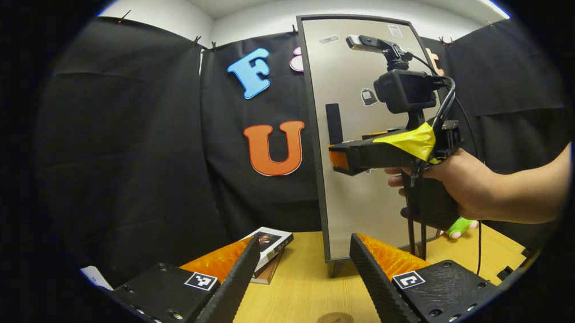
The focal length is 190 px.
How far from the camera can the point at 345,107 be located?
37.4 centimetres

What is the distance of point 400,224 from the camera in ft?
1.292

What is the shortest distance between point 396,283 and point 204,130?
101.0 cm

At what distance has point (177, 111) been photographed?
28.68 inches

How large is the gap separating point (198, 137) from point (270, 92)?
457mm

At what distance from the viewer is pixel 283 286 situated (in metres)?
0.463

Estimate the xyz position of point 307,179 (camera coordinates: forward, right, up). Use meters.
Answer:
(0.856, 0.092, -0.100)

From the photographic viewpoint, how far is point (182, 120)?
763 mm

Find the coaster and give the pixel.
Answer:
[335, 322]

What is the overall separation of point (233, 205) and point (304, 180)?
421 mm

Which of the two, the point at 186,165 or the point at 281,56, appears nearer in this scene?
the point at 186,165

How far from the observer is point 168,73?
648mm

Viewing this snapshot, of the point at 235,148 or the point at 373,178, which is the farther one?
the point at 235,148

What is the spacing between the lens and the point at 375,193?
1.286 feet

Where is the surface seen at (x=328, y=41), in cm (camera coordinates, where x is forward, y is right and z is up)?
(35.9, 9.5, 35.1)

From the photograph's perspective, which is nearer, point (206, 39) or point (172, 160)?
point (172, 160)

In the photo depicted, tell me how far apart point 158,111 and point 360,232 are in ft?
3.043

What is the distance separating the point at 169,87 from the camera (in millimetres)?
674
